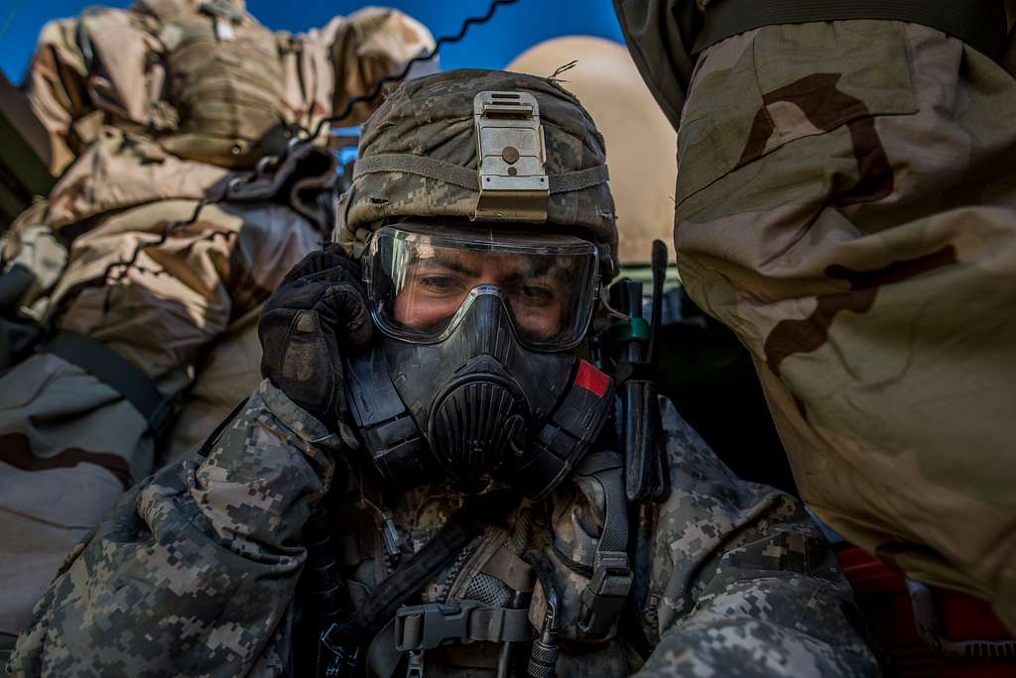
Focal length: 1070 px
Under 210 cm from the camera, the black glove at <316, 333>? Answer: yes
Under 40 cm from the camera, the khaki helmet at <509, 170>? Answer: no
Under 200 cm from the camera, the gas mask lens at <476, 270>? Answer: yes
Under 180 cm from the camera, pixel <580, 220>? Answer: yes
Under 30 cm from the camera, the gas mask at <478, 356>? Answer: no
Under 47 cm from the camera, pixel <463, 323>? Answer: no
